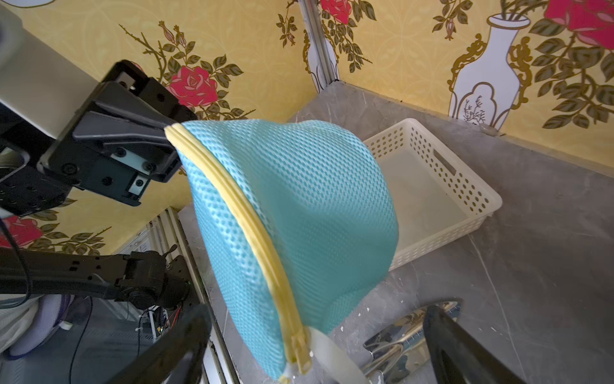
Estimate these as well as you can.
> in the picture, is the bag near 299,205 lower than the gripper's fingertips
No.
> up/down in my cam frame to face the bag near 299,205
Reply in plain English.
For the jaws to point directly at the bag near 299,205, the camera frame direction is up.
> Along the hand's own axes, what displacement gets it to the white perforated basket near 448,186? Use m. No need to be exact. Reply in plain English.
The fingertips will meet the white perforated basket near 448,186 after a gripper-frame move of 0.27 metres right, 0.10 metres down and 0.34 metres forward.
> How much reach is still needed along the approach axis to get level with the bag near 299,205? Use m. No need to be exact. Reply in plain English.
The fingertips would come level with the bag near 299,205 after a forward move of 0.05 metres.
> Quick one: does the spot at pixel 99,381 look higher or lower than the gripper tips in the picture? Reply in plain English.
In the picture, the spot at pixel 99,381 appears lower than the gripper tips.
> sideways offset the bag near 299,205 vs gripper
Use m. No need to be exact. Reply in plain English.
The lateral shift required before the jaws line up with the bag near 299,205 is 0.01 metres left.
